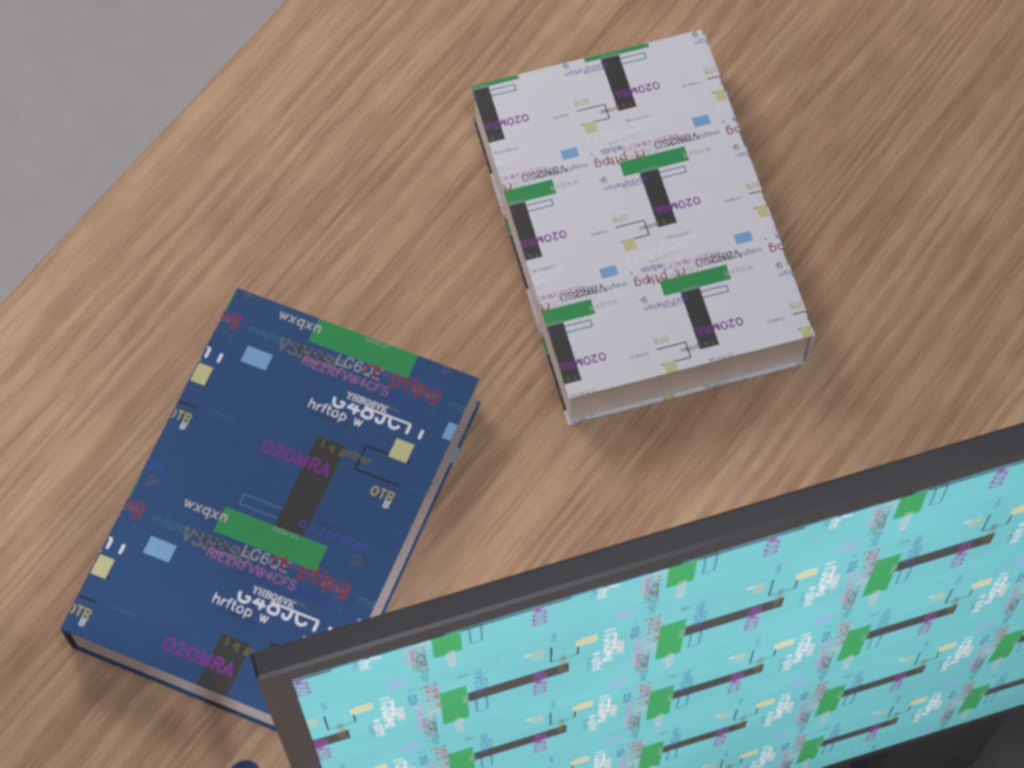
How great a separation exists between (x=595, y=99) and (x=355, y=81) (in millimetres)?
138

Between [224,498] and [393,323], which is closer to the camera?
[224,498]

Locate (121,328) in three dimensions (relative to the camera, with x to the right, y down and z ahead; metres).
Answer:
(-0.203, -0.029, 1.186)

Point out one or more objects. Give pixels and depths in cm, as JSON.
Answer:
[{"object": "book", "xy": [271, 502], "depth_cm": 111.2}]

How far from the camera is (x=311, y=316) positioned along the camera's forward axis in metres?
1.15

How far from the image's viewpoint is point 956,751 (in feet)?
3.40

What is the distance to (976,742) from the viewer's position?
3.383ft

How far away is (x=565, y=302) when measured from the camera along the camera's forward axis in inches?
45.31

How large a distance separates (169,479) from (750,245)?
0.32m

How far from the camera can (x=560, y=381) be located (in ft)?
3.80

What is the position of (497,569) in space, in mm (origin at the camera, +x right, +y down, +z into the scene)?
(-7, 92, 1129)

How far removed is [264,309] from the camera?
1155 millimetres

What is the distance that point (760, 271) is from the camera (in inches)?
45.53

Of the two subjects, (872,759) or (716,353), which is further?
(716,353)

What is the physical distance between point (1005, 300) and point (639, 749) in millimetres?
466

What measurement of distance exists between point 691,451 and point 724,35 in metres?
0.25

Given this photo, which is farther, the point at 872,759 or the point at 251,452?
the point at 251,452

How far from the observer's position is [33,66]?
81.58 inches
